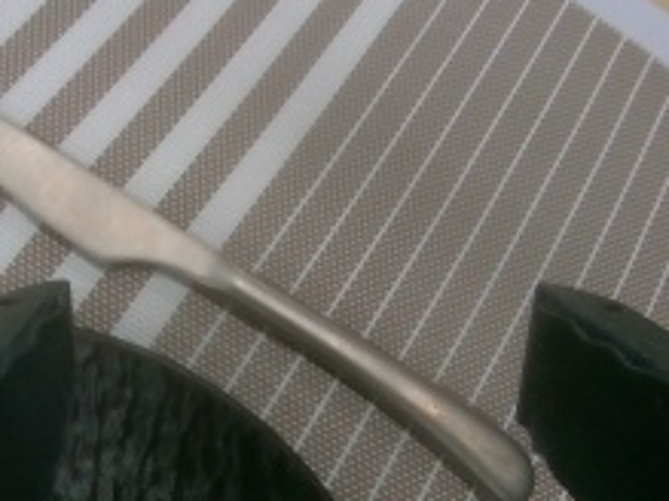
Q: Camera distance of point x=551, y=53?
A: 25.4 centimetres
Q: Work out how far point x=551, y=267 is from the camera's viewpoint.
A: 22.8 centimetres
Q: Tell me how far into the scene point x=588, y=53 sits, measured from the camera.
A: 25.9 centimetres
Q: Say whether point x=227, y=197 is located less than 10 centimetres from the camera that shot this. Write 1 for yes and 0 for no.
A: 0
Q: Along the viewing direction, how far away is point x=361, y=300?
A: 20.4 centimetres
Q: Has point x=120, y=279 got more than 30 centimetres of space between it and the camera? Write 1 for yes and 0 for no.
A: 0
